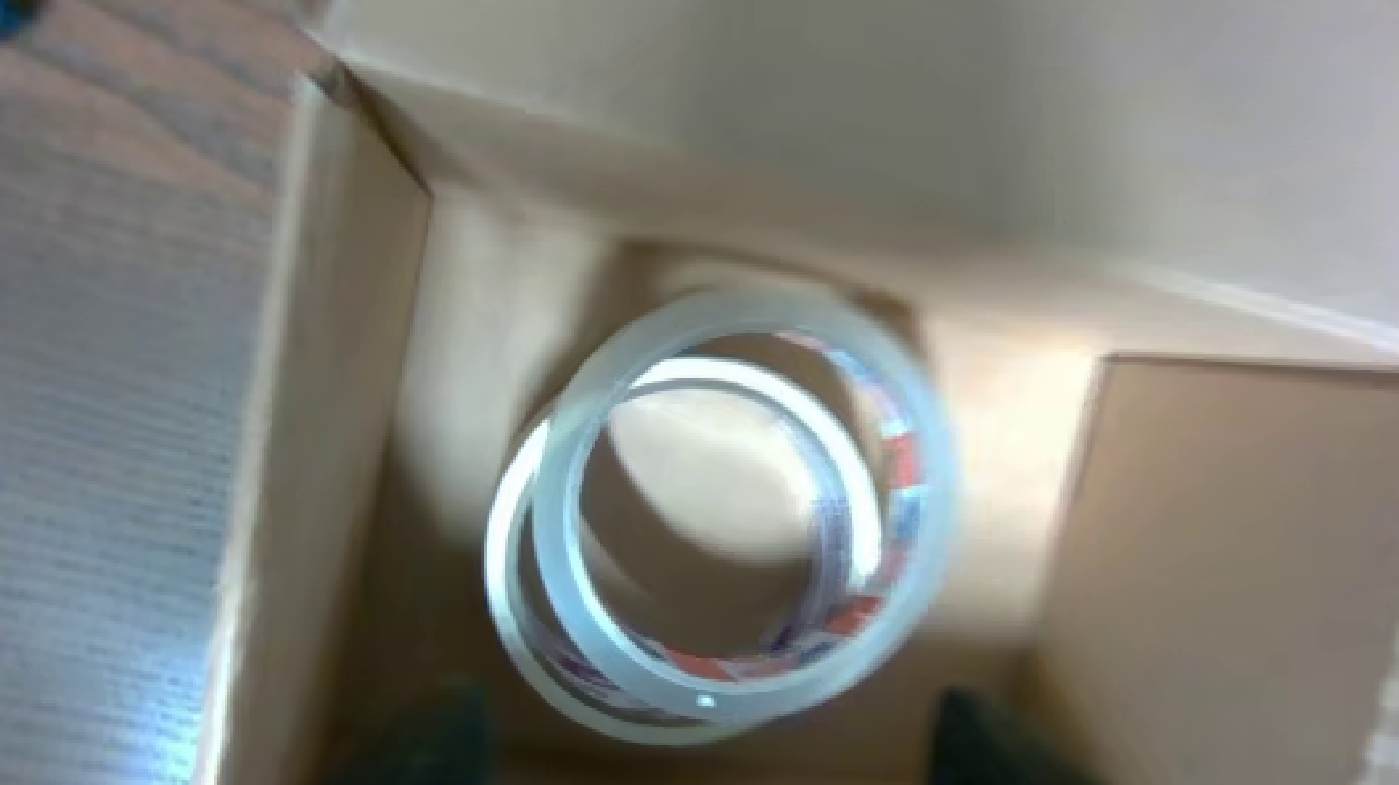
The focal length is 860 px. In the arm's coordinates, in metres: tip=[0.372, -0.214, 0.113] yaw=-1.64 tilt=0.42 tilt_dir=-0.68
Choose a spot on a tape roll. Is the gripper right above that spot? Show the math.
Tape roll: pixel (762, 685)
Where the gripper would land: (592, 535)
Gap right in the image ≈ 0.037 m
Gap up in the image ≈ -0.036 m
Image right, in the arm's axes = (cos(yaw), sin(yaw)) = (cos(-1.64), sin(-1.64)) = (-0.069, -0.998)
Image up, in the arm's axes = (-sin(yaw), cos(yaw)) = (0.998, -0.069)
Move = gap right · image right + gap up · image up = 0.037 · (-0.069, -0.998) + (-0.036) · (0.998, -0.069) = (-0.038, -0.034) m
Target = tip + move = (0.372, -0.214) + (-0.038, -0.034) = (0.334, -0.248) m
Length of the move = √((-0.038)² + (-0.034)²) = 0.051 m
Lined up (within 0.02 m)? 0.051 ≥ 0.02, so no
